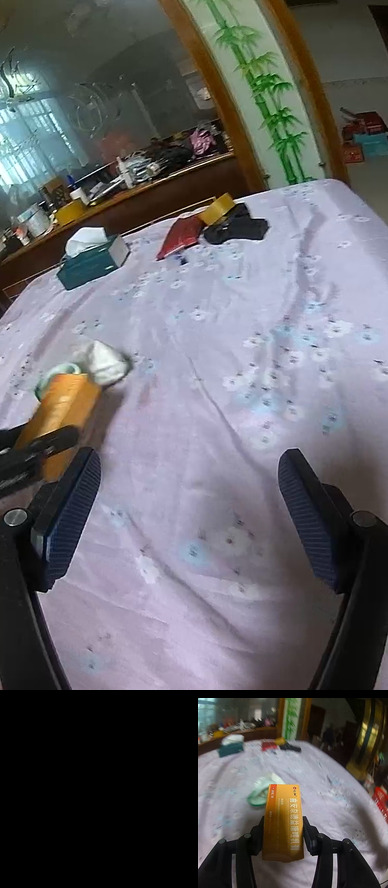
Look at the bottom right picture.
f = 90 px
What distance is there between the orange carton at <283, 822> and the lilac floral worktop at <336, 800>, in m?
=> I'd say 0.191 metres.
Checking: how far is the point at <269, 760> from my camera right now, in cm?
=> That's 33.7 centimetres.
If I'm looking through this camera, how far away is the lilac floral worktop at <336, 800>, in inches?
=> Approximately 9.2 inches.
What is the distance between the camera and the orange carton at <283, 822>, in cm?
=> I'd estimate 9.9 centimetres.
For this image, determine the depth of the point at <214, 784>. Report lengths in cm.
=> 19.8 centimetres.
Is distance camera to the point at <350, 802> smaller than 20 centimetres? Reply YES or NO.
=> NO.
